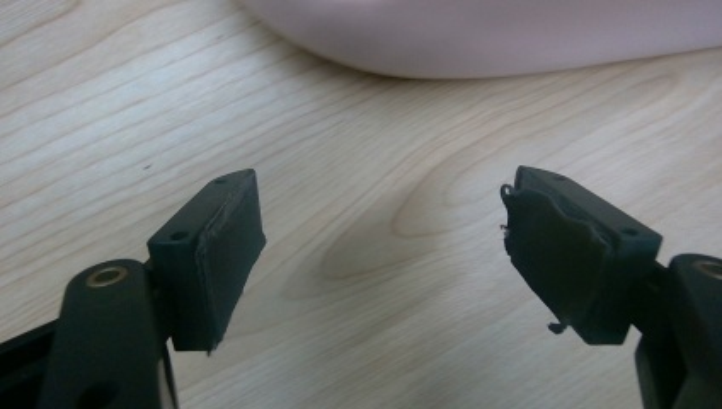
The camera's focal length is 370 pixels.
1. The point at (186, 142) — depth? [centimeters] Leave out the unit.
13.2
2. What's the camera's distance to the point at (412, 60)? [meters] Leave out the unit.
0.137
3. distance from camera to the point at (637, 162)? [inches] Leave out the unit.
5.6
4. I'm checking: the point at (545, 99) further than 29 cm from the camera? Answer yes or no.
no
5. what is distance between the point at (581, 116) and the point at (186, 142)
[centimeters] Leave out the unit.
14.9
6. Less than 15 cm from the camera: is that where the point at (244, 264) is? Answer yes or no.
yes
